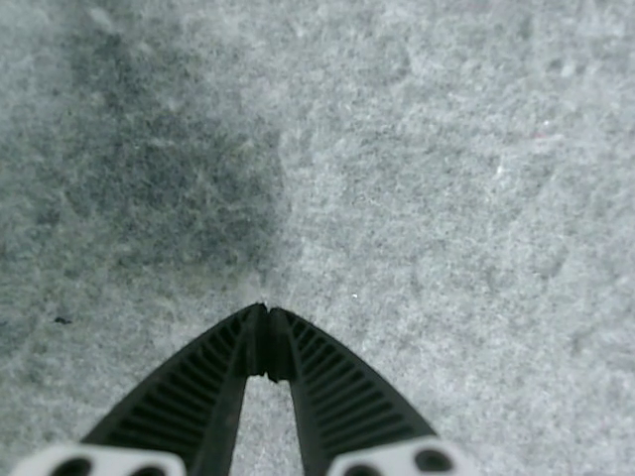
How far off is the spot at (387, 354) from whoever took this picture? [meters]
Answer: 0.148 meters
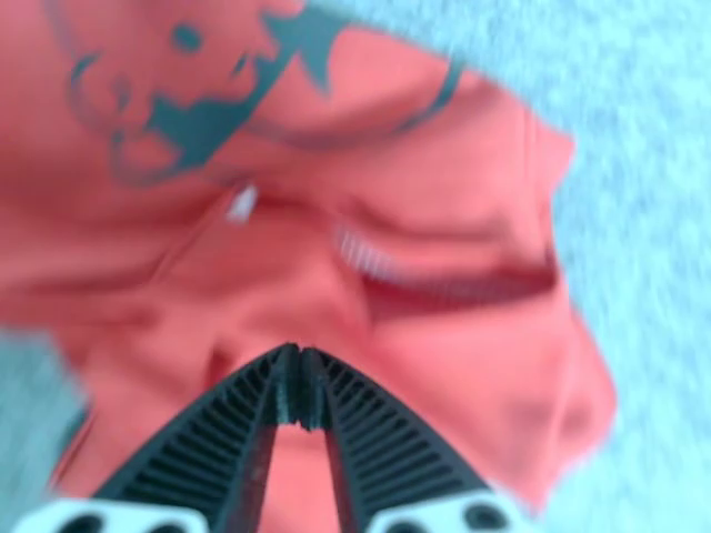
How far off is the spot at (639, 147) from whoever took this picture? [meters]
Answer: 0.175 meters
